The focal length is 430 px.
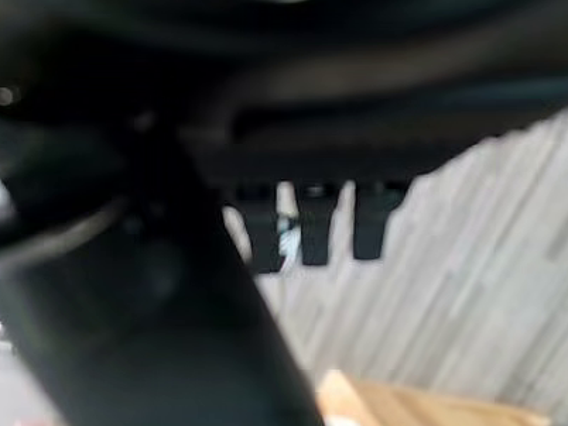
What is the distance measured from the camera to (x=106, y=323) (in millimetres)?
61

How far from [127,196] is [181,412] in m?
0.034

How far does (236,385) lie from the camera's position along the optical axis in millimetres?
69

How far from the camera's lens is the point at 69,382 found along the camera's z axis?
0.062m

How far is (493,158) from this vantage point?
0.952 meters

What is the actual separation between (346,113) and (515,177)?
0.948 m

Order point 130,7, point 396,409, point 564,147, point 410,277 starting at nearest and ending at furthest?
point 130,7 → point 396,409 → point 564,147 → point 410,277

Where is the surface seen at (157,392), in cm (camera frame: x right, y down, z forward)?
(-1.9, 2.8, 6.4)

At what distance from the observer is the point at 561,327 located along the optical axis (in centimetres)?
68.4

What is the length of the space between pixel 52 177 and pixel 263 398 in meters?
0.048

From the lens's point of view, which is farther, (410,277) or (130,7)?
(410,277)

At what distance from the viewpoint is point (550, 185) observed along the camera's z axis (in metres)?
0.795

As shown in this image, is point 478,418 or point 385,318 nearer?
point 478,418

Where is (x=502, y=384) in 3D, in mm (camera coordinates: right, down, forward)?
(416, 325, 752)

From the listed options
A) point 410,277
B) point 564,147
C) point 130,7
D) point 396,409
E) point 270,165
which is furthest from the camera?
point 410,277

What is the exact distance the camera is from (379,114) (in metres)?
0.063

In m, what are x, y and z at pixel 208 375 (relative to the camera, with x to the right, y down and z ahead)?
(-0.012, 0.026, 0.067)

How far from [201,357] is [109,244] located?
2.2 centimetres

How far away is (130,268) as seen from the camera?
2.42 inches

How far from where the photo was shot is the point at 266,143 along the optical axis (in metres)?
0.069

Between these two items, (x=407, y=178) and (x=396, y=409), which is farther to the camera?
(x=396, y=409)
